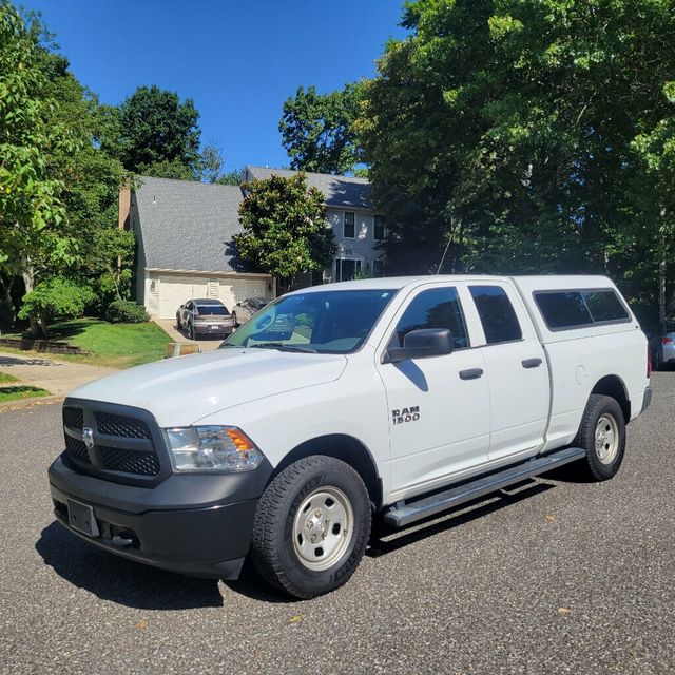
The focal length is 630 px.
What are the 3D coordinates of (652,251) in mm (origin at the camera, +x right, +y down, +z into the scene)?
(10151, -2772, 20172)

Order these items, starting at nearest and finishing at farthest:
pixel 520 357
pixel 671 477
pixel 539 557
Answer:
pixel 539 557
pixel 520 357
pixel 671 477

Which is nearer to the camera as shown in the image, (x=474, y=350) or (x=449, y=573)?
(x=449, y=573)

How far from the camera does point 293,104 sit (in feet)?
183

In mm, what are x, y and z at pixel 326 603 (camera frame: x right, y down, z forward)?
(-63, 1521, 3572)

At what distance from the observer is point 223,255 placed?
3509 cm

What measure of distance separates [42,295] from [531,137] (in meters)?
18.9

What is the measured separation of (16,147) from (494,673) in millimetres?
10996

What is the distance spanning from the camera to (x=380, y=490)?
4.00 metres

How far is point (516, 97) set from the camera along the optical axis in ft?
63.8

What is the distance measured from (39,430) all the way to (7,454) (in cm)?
146

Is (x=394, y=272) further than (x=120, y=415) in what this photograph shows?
Yes

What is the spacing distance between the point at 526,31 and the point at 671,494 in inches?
634

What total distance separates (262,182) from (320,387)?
3125cm

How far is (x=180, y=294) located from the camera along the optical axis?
3325 cm

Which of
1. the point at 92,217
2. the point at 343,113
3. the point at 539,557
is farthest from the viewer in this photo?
the point at 343,113

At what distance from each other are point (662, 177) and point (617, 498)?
44.7ft

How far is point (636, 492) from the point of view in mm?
5594

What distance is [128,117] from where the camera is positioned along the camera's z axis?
5641 centimetres

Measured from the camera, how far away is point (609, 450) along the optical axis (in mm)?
6066

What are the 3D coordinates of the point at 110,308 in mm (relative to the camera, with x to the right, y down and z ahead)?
(-11245, -1435, 30953)

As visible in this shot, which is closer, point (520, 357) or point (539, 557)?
point (539, 557)

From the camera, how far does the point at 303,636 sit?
320 centimetres
